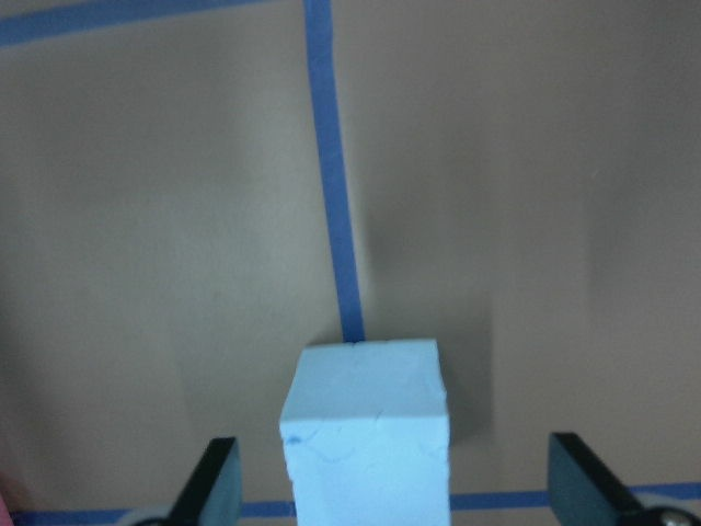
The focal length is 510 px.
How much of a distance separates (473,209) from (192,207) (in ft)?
0.387

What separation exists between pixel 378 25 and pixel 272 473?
211mm

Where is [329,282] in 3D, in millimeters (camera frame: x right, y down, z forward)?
(-10, 8, 222)

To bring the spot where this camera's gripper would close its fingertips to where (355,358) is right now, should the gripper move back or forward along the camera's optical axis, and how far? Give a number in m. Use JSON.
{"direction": "forward", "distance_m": 0.056}

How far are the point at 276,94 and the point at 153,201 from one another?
70 mm

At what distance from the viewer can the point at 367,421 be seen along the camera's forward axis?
17.8cm

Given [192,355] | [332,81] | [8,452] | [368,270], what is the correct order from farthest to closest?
[8,452] → [192,355] → [368,270] → [332,81]

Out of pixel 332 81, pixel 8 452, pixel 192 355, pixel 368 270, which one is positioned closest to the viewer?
pixel 332 81

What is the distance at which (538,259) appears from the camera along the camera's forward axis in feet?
0.693

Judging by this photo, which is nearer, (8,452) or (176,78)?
(176,78)

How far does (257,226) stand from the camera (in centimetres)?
21.7

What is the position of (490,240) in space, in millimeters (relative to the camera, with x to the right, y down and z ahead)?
(57, -9, 211)

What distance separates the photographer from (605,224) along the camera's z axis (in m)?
0.205

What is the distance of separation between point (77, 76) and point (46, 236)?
0.072m

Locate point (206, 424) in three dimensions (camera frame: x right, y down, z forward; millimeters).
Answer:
(-72, 79, 250)

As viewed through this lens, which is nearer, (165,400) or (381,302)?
(381,302)

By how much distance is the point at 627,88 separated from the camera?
0.620 feet

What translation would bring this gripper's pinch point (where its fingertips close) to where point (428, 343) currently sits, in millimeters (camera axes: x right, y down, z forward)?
(21, -22, 63)

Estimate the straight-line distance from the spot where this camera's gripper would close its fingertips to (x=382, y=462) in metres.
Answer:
0.026

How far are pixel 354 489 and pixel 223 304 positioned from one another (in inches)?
3.83

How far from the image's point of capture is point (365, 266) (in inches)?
8.61

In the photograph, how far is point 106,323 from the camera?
23.8 centimetres

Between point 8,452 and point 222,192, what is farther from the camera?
point 8,452

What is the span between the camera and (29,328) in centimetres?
24.2

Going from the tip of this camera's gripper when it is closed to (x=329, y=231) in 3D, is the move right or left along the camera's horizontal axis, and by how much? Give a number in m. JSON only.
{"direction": "left", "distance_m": 0.022}

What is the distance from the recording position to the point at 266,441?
0.821ft

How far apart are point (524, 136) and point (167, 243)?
0.509ft
